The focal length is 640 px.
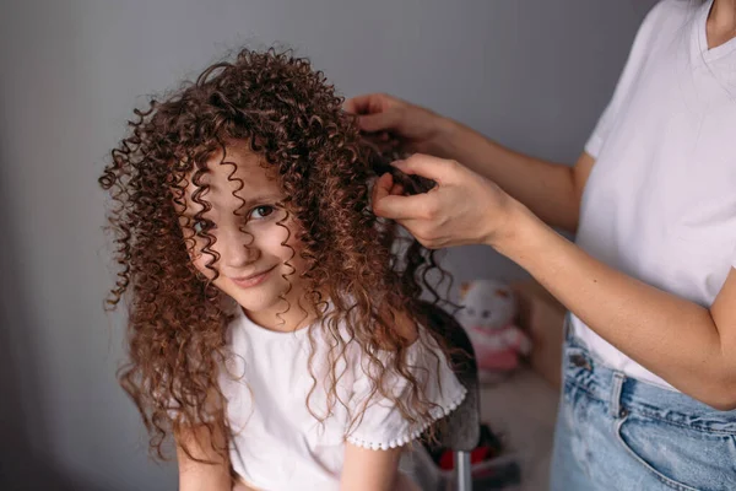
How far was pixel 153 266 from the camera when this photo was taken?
86 centimetres

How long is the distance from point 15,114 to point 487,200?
790 mm

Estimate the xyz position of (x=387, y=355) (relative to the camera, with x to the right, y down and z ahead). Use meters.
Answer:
(0.03, 0.15, 0.88)

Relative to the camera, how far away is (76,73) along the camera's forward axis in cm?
105

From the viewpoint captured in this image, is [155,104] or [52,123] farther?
[52,123]

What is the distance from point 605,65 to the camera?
1612 mm

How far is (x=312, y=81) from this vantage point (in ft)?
2.57

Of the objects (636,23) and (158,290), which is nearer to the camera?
(158,290)

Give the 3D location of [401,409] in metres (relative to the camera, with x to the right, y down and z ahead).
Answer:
(0.05, 0.22, 0.88)

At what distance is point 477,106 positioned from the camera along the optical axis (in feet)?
4.81

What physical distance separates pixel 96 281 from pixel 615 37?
4.34 feet

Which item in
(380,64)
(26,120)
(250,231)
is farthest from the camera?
(380,64)

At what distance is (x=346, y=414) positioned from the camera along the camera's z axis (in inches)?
35.7

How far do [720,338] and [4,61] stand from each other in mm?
1059

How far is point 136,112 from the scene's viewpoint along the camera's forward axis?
2.60ft

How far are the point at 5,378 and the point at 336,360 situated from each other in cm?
71

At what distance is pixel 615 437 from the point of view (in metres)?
0.83

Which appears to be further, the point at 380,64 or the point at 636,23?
the point at 636,23

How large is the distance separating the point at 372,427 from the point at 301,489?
0.16m

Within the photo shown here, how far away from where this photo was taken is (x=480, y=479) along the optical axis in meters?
1.54

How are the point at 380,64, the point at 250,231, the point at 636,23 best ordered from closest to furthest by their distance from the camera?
the point at 250,231
the point at 380,64
the point at 636,23

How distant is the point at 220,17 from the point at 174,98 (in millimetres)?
347

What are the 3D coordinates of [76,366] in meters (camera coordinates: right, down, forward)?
(-0.56, 0.23, 1.24)
